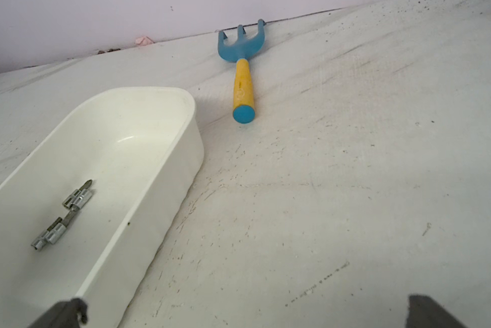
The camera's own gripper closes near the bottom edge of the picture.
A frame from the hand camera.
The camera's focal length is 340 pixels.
the yellow handle at pixel (242,113) depth along approach from the jaw tips (cm): 28
